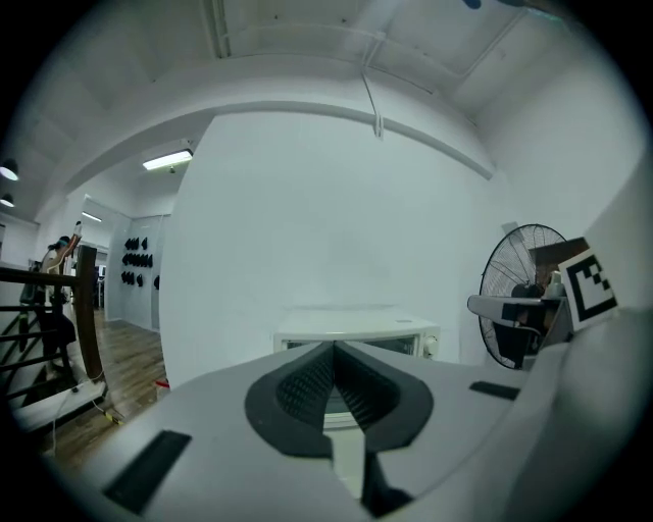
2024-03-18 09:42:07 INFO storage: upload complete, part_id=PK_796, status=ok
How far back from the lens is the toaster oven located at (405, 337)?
Approx. 337 millimetres
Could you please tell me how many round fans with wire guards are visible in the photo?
There is one round fan with a wire guard, on the right side.
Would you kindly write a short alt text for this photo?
A wide-angle view past dark gripper fingers toward a white appliance against a plain white wall, with a fan to the right and a wood-floored hallway to the left.
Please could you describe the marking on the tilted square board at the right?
It has a blocky black-and-white pattern, like a printed fiducial marker, with a white border.
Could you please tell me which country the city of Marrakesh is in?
Marrakesh is in Morocco.
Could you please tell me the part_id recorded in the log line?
PK_796
